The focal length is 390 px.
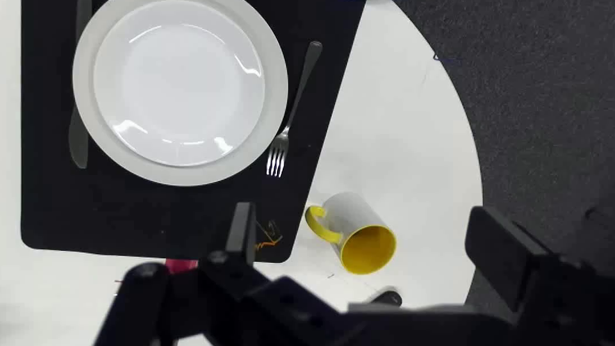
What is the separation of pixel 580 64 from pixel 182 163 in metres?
1.71

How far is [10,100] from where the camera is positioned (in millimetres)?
417

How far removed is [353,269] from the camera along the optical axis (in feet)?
1.79

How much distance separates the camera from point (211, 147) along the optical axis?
0.48m

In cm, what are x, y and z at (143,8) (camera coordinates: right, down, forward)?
(-17.1, -17.3, 39.7)

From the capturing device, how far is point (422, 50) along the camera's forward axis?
21.32 inches

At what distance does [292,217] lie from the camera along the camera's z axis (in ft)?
1.94

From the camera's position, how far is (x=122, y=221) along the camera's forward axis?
513 millimetres

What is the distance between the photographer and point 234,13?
42.7cm

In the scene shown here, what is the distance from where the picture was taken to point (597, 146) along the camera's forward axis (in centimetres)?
181.1

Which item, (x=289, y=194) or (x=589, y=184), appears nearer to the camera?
(x=289, y=194)

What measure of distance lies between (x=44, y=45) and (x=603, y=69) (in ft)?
6.36

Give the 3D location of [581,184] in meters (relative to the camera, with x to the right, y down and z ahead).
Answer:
(1.259, 0.052, 1.886)

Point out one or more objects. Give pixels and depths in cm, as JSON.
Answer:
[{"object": "metal fork", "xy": [304, 79], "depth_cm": 50.4}, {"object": "black rectangular mat", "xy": [151, 216], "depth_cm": 52.2}, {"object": "metal knife", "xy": [78, 142], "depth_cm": 45.4}]

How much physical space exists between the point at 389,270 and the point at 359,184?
193 mm

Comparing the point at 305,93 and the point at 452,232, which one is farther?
the point at 452,232

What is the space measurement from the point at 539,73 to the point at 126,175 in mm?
1593

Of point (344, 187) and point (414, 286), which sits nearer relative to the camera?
point (344, 187)
